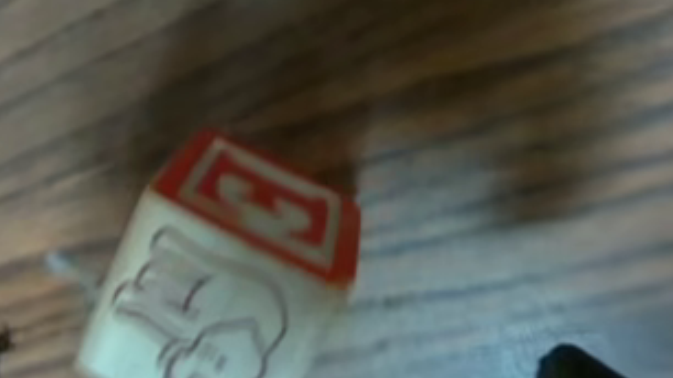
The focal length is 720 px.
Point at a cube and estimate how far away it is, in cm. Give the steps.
Position in the image: (225, 295)
Endpoints: (124, 240), (319, 340)
Apparent size = sqrt((319 - 124)**2 + (340 - 240)**2) = 219 px
Real size ~ 2.8 cm
Distance = focal length * real size / apparent size = 720 * 2.8 / 219 = 9.2 cm
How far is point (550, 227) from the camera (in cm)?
11.5
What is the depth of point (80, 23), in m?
0.12
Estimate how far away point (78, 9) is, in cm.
11.6
